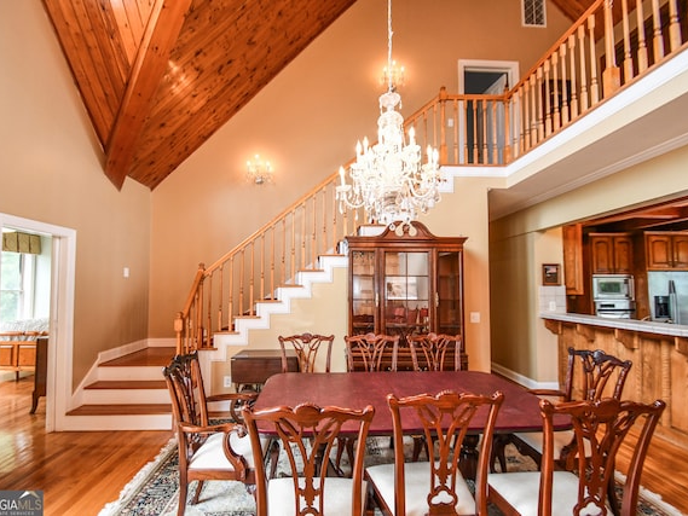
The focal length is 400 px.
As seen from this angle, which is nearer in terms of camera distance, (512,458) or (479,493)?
(479,493)

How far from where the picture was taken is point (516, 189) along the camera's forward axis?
182 inches

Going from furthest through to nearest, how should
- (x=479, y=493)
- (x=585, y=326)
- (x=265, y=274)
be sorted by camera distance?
(x=265, y=274), (x=585, y=326), (x=479, y=493)

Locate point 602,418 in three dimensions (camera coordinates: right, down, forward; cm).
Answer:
(99, 62, 150)

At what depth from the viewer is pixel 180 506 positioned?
217 cm

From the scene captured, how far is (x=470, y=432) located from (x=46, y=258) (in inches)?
309

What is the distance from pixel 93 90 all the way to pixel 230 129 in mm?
2319

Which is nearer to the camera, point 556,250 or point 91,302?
point 91,302

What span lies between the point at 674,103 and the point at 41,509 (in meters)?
4.63

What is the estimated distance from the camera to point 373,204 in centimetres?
294

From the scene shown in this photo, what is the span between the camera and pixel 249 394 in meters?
2.62

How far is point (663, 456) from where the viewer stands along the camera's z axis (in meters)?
3.18

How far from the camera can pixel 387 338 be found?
11.0 feet

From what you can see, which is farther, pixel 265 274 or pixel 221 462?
pixel 265 274

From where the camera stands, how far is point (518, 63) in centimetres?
641

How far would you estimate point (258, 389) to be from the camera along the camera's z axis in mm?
4650

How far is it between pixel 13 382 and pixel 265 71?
5905mm

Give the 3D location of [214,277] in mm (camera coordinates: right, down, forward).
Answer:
(-1890, 283, 5859)

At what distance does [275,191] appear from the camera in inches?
246

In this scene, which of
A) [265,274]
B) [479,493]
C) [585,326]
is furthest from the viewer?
[265,274]

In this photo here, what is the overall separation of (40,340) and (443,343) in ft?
13.6

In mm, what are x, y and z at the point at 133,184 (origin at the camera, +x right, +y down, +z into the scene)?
(-2896, -1018, 5543)

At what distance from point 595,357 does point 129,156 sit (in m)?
4.99
